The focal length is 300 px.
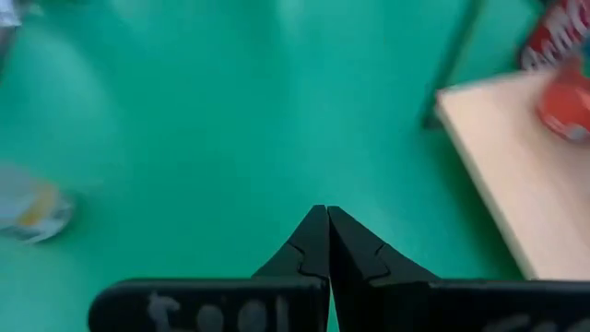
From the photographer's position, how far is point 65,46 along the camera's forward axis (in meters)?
0.42

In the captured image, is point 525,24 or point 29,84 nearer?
point 525,24

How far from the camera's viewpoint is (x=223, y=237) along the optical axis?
273 mm

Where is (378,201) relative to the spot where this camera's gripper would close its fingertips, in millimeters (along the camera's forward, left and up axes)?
(166, -62, -13)

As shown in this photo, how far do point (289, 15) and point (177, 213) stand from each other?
297mm

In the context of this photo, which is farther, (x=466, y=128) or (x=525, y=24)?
(x=525, y=24)

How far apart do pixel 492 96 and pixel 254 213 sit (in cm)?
23.7

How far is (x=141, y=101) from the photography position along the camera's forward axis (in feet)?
1.18

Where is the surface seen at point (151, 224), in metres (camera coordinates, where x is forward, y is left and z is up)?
(0.286, 0.142, -0.055)

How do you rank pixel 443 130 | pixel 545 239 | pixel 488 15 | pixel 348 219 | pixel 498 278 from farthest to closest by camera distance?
pixel 488 15 → pixel 443 130 → pixel 498 278 → pixel 545 239 → pixel 348 219

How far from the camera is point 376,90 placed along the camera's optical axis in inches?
13.19

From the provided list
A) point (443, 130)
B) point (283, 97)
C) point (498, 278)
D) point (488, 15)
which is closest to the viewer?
point (498, 278)

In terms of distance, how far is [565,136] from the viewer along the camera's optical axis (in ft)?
0.74

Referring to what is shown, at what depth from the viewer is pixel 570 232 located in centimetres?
20.2

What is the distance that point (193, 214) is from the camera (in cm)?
28.7

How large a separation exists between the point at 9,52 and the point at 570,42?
68.7cm

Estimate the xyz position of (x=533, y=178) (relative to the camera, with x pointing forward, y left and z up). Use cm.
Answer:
(22.2, -17.6, -0.9)

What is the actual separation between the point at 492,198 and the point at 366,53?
8.79 inches

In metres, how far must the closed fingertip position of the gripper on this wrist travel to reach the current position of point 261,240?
0.17

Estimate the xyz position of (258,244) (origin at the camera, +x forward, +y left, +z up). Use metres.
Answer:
(0.267, 0.036, -0.069)

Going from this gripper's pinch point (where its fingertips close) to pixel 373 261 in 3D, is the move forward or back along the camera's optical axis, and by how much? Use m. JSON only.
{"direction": "back", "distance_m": 0.043}

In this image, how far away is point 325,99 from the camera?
1.102ft

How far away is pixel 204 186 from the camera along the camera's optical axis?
29.9cm

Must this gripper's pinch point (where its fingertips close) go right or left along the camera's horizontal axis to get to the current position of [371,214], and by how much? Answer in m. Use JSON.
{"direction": "right", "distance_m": 0.054}

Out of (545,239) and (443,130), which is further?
(443,130)

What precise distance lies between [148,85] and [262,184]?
0.21m

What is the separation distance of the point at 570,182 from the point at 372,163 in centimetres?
14.9
